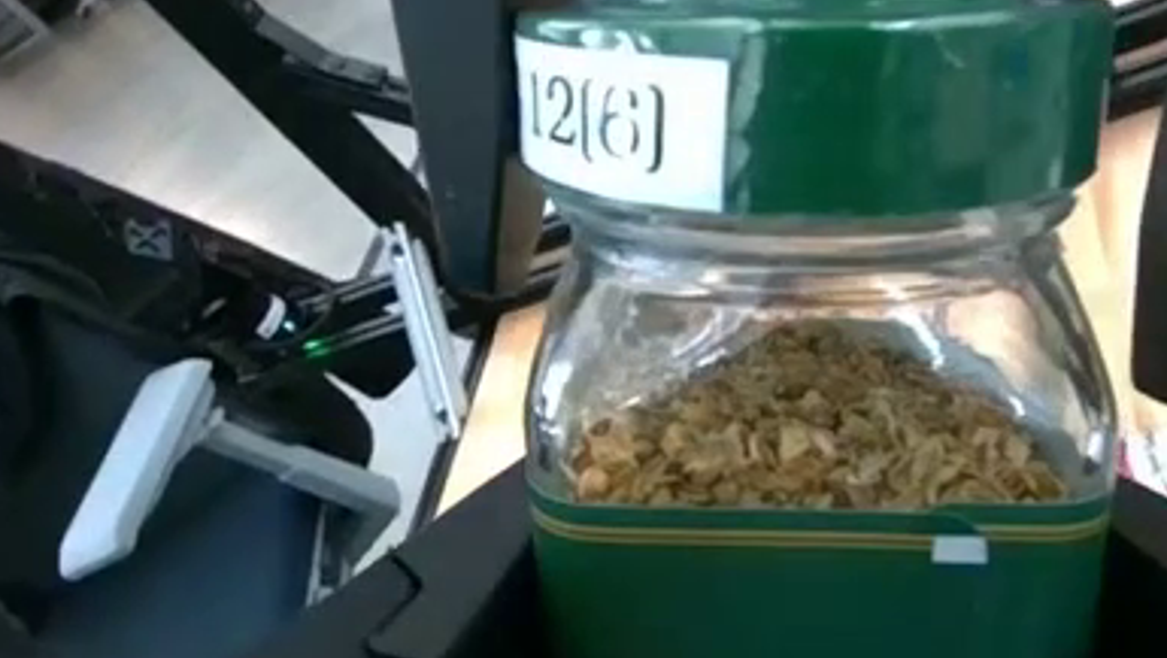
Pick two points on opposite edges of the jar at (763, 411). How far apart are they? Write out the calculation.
Actual size ~ 4.3 cm
Edges: (528, 414), (1113, 409)
Apparent size = sqrt((1113 - 528)**2 + (414 - 409)**2) = 585 px
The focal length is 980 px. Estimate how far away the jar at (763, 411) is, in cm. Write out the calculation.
Depth = focal length * actual size / apparent size = 980 * 4.3 / 585 = 7.2 cm
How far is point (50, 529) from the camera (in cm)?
121.4
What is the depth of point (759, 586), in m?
0.068
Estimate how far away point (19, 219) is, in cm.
77.2
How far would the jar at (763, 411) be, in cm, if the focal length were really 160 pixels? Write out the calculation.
Depth = focal length * actual size / apparent size = 160 * 4.3 / 585 = 1.2 cm
